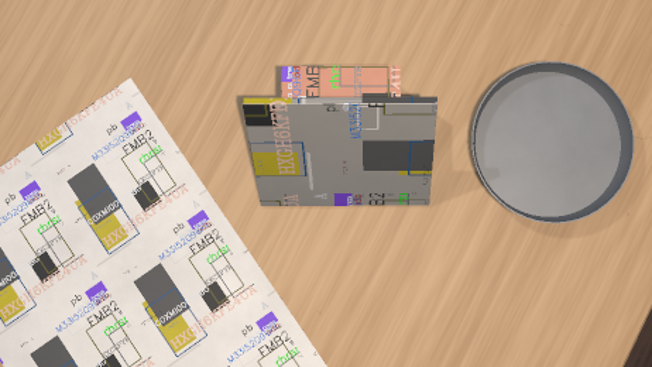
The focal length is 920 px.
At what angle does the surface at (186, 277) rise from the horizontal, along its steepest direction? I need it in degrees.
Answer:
approximately 0 deg
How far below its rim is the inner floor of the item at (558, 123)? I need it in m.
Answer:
approximately 0.02 metres
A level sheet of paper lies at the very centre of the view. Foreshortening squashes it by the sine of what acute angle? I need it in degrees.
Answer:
approximately 86 deg
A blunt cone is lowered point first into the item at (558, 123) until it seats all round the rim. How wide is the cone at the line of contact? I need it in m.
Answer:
approximately 0.13 metres
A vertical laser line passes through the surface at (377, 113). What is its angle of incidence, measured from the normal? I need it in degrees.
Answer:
approximately 58 deg
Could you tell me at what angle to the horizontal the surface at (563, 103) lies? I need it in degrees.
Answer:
approximately 0 deg
